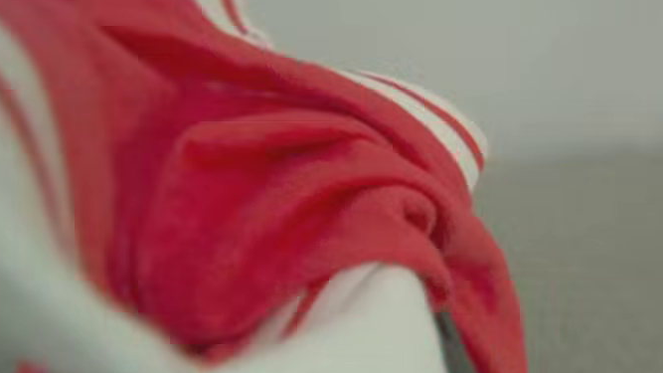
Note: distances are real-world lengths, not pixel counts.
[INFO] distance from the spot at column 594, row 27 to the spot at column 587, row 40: 13mm.
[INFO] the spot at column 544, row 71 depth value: 483mm.
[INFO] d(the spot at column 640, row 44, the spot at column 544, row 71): 127mm.
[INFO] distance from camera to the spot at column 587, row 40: 476mm.
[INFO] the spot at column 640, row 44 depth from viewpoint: 502mm.
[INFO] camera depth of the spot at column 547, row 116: 515mm.
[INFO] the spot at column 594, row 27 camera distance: 471mm.
